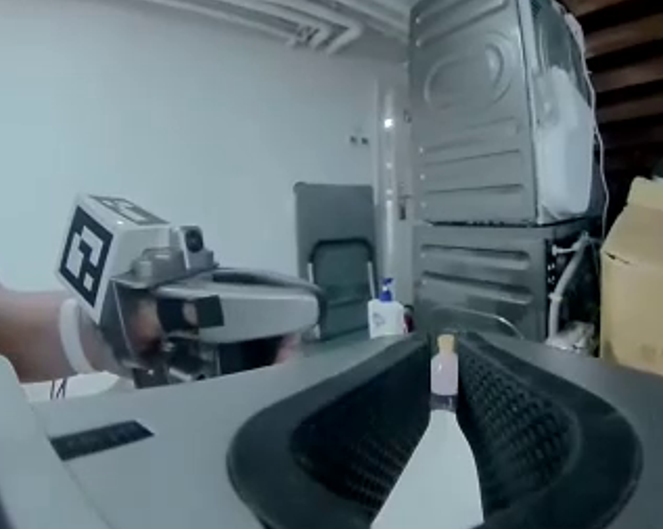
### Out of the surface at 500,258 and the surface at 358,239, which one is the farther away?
The surface at 358,239.

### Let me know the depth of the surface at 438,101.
About 89 cm.

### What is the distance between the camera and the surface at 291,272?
About 241 cm.

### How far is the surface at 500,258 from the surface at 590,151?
About 48 cm.

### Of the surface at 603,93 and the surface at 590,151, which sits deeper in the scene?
The surface at 603,93.

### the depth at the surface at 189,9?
About 172 cm.

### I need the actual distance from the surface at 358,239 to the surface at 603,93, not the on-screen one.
About 202 cm.

